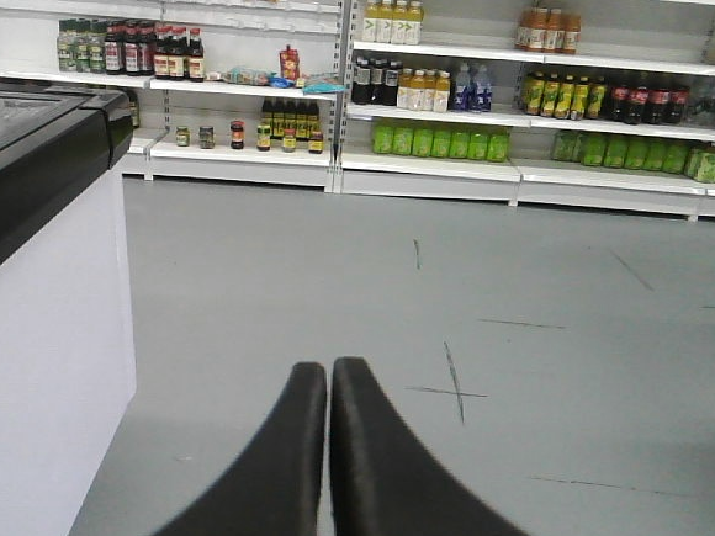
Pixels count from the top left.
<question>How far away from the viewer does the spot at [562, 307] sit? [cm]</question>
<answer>215.9 centimeters.</answer>
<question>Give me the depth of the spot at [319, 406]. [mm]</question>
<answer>117 millimeters.</answer>
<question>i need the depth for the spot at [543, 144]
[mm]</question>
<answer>3356 millimeters.</answer>
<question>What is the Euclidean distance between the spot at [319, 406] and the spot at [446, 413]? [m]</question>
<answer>1.522 meters.</answer>
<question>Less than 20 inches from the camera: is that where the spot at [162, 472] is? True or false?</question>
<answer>False.</answer>
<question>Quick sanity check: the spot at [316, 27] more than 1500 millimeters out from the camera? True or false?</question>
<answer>True.</answer>
